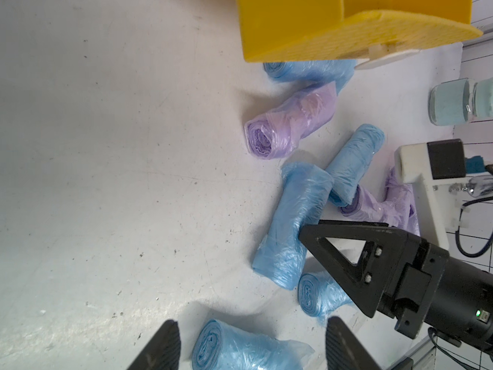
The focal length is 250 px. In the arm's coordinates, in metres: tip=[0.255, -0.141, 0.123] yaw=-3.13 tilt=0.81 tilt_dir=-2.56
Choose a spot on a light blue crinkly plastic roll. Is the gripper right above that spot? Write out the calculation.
Light blue crinkly plastic roll: pixel (348, 165)
Where the gripper would land: (143, 254)
Error right in the image ≈ 0.217 m
Error up in the image ≈ 0.057 m
Image right, in the arm's axes = (cos(yaw), sin(yaw)) = (cos(-3.13), sin(-3.13)) = (-1.000, -0.012)
Image up, in the arm's axes = (-sin(yaw), cos(yaw)) = (0.012, -1.000)
Move = error right · image right + error up · image up = 0.217 · (-1.000, -0.012) + 0.057 · (0.012, -1.000) = (-0.216, -0.060) m
New position = tip + move = (0.255, -0.141) + (-0.216, -0.060) = (0.039, -0.201) m
Distance to move = √((-0.216)² + (-0.060)²) = 0.224 m
Lined up (within 0.02 m)? 0.224 ≥ 0.02, so no
